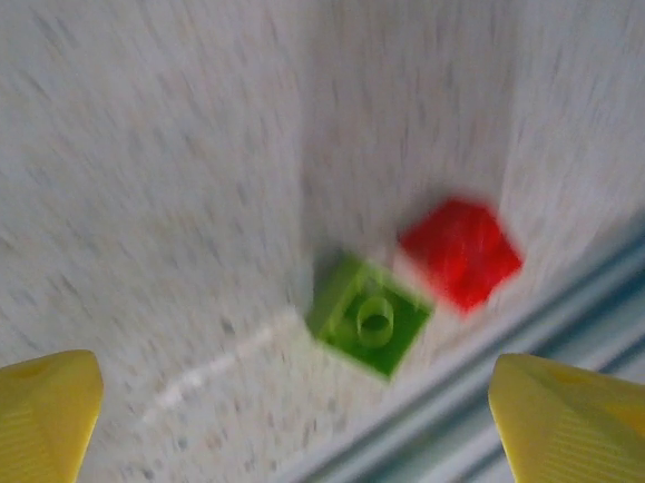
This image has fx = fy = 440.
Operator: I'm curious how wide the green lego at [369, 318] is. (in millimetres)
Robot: About 39 mm
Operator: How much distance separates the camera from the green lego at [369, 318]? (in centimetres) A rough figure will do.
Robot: About 15 cm
